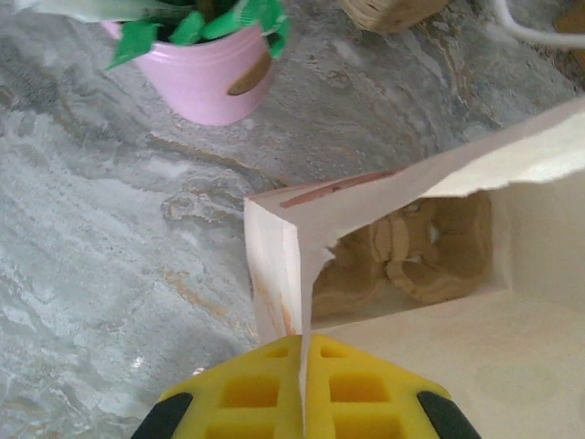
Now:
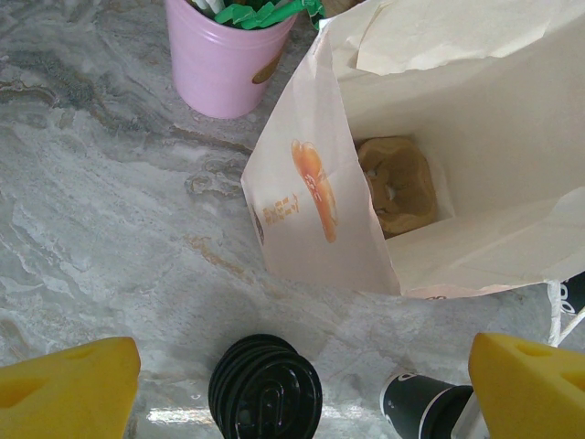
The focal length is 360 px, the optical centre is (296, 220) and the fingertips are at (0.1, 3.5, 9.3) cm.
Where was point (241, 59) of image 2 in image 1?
[199, 76]
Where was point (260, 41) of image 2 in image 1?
[215, 55]
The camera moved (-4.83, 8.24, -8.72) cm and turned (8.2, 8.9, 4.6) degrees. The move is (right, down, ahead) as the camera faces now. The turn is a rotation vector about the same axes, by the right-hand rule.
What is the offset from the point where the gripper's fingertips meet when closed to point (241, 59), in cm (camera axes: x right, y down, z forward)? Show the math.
Same point in image 1: (199, 76)
Lens distortion: small
Without the rotation = (199, 76) rotated by (-8.2, -8.9, -4.6) degrees = (132, 137)
Parallax in x = 132 - 241 = -109 px
Pixels from centre = 132 - 296 = -164 px
Depth = (focal length · move right - pixels from centre · move ahead) / parallax = (360 · (-4.83) - (-164) · (-8.72)) / (-109) = (-1738.8 - 1430.08) / (-109) = -3168.88 / (-109) = 29.1 cm
Right of the camera = (x - centre x) · depth / focal length = (241 - 296) · 29.1 / 360 = -4.4 cm
Down from the camera = (y - centre y) · depth / focal length = (59 - 220) · 29.1 / 360 = -13.0 cm
From the fingertips = (right, down, depth) - fingertips = (-4.4, -13.0, 29.1) - (0.1, 3.5, 9.3) = (-4.5, -16.5, 19.8) cm
Is that point where the fingertips would close? no
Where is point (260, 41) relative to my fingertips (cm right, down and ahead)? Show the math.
Same point in image 1: (215, 55)
Lens distortion: small
Without the rotation = (215, 55) rotated by (-8.2, -8.9, -4.6) degrees = (148, 117)
Parallax in x = 148 - 260 = -112 px
Pixels from centre = 148 - 296 = -148 px
Depth = (focal length · move right - pixels from centre · move ahead) / parallax = (360 · (-4.83) - (-148) · (-8.72)) / (-112) = (-1738.8 - 1290.56) / (-112) = -3029.36 / (-112) = 27.0 cm
Right of the camera = (x - centre x) · depth / focal length = (260 - 296) · 27.0 / 360 = -2.7 cm
Down from the camera = (y - centre y) · depth / focal length = (41 - 220) · 27.0 / 360 = -13.4 cm
From the fingertips = (right, down, depth) - fingertips = (-2.7, -13.4, 27.0) - (0.1, 3.5, 9.3) = (-2.8, -16.9, 17.7) cm
Is that point where the fingertips would close? no
